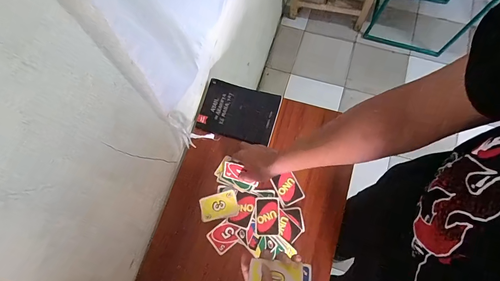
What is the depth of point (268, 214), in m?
0.654
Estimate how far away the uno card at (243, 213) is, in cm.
66.5
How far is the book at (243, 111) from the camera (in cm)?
73.0
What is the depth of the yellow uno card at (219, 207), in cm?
66.9
